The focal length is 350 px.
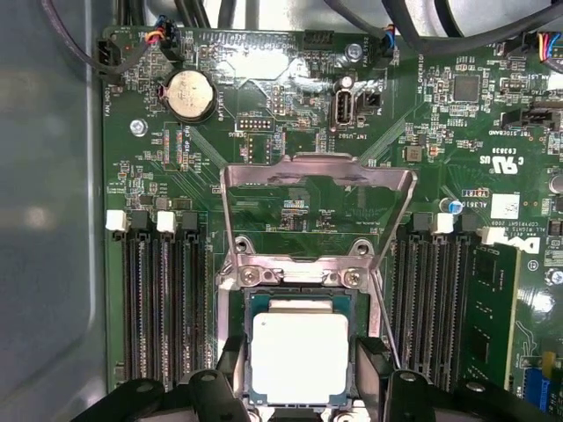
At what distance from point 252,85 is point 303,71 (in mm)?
24

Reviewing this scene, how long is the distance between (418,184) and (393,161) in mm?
16

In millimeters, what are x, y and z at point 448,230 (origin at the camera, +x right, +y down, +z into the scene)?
(70, 6, 144)

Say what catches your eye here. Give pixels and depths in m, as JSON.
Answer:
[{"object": "cpu", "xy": [301, 351], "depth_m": 0.157}]

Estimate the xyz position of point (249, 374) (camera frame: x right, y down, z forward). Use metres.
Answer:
(-0.014, 0.072, 0.157)

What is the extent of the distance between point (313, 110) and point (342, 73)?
0.021 meters

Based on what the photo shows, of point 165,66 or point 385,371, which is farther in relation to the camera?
point 165,66

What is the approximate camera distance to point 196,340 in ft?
0.534

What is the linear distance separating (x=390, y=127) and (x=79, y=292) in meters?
0.153

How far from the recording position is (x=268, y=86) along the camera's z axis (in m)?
0.155

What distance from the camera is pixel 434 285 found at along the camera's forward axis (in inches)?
6.33

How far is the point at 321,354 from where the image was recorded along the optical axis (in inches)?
6.17

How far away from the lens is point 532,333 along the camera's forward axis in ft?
0.548

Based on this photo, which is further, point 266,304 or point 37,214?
point 266,304

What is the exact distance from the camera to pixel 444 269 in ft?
0.525

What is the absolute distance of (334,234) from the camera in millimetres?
161

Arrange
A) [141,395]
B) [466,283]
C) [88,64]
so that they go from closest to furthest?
[141,395]
[88,64]
[466,283]

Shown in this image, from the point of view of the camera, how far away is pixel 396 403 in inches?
3.62
